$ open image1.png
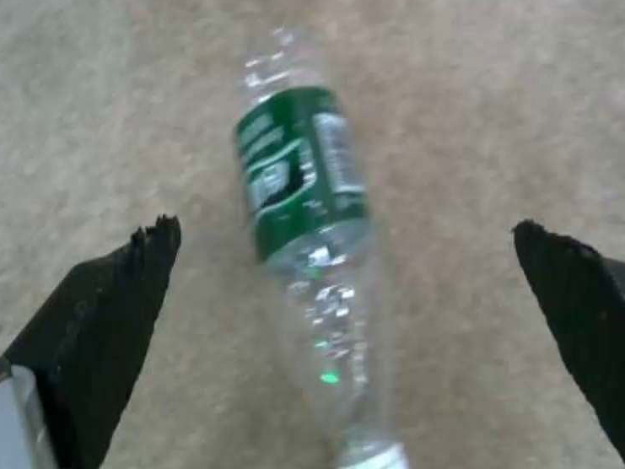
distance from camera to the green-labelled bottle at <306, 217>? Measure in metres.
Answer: 0.181 metres
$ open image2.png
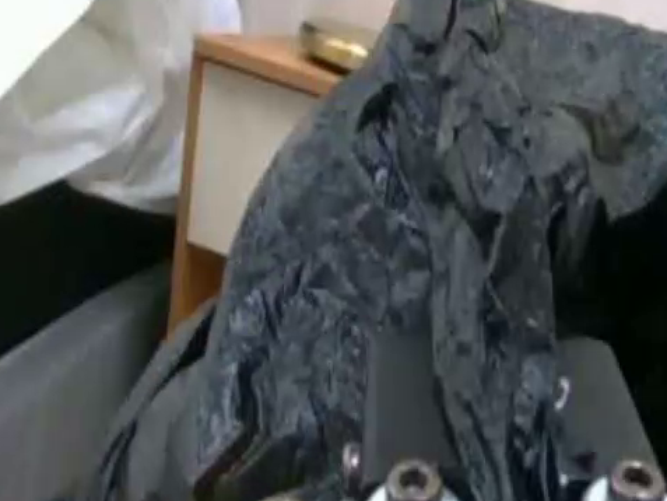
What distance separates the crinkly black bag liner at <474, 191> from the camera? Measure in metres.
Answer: 0.124 metres
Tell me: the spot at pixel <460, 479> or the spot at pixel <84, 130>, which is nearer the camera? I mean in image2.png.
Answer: the spot at pixel <460, 479>
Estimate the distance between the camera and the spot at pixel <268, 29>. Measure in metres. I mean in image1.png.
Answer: 0.285 metres
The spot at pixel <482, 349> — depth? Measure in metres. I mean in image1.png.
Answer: 0.229 metres
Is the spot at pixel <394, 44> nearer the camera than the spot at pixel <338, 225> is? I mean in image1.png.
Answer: no
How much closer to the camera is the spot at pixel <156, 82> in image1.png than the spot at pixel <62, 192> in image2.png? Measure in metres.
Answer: 0.419 metres
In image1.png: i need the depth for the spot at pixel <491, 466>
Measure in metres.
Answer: 0.210 metres
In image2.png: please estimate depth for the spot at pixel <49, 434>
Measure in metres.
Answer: 0.701 metres
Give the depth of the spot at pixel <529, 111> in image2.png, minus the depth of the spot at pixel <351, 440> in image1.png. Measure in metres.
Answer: -0.056 metres
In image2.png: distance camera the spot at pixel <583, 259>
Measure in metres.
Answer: 0.133 metres
